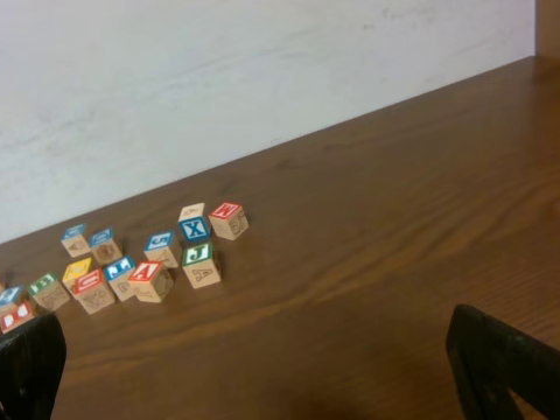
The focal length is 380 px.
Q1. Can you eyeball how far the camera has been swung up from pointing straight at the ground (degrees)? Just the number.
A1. 58

